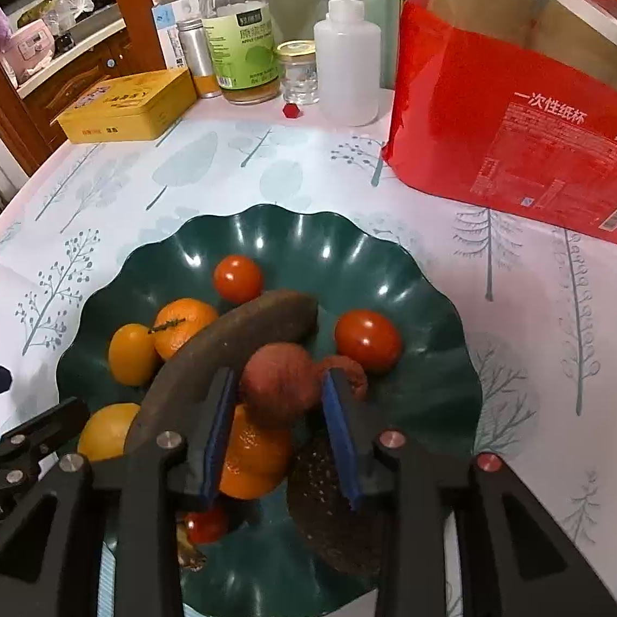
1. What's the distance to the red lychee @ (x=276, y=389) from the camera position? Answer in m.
0.113 meters
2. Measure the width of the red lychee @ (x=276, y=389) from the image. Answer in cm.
3.0 centimeters
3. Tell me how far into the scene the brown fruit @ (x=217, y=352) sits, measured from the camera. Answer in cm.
13.4 centimeters
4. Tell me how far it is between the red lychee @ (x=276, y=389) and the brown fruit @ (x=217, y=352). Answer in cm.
3.4 centimeters
